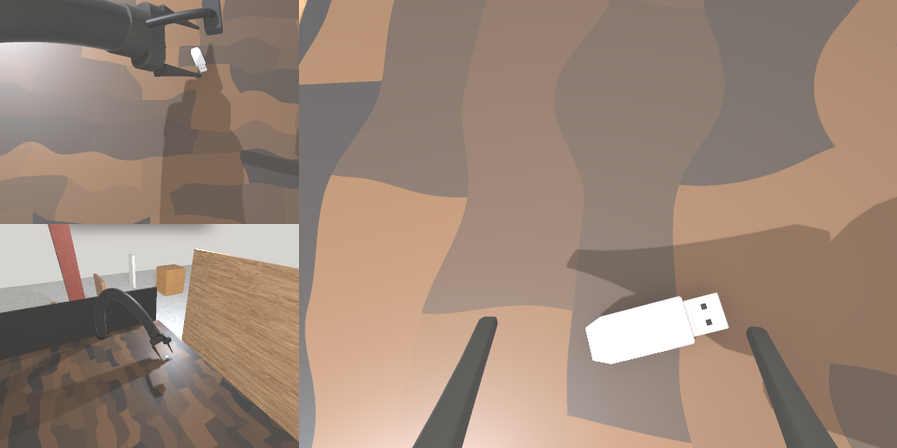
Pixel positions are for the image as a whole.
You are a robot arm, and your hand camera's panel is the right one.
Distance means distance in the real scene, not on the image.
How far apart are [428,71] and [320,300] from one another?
11.7 centimetres

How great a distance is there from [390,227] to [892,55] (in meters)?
0.21

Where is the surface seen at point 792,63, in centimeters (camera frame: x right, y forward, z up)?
(7.6, 13.6, 6.3)

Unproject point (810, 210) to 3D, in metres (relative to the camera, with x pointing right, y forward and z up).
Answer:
(0.075, 0.123, 0.005)

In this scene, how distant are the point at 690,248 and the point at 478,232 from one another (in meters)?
0.09

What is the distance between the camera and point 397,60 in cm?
17.5

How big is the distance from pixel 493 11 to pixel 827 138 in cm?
16.0

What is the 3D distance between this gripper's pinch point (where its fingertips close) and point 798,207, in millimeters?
76

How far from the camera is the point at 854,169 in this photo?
0.12 metres

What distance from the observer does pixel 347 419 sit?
0.14 m

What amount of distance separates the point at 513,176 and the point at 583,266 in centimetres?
4.9

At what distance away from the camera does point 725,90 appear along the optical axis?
0.455 feet

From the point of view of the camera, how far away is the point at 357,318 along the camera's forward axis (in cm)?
14.8

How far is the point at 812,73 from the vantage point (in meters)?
0.13

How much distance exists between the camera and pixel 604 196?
0.14 m

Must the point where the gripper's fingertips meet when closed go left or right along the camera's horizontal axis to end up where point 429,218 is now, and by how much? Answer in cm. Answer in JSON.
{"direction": "left", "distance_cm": 8.2}

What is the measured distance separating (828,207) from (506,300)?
12.4 centimetres

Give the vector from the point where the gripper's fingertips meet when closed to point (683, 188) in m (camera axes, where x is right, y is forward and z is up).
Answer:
(0.025, 0.021, 0.046)

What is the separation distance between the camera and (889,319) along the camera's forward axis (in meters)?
0.11

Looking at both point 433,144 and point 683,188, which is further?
point 433,144

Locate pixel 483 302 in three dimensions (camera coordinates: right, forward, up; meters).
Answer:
(-0.046, 0.138, -0.031)

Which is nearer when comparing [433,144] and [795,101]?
[795,101]

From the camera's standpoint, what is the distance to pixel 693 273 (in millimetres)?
126
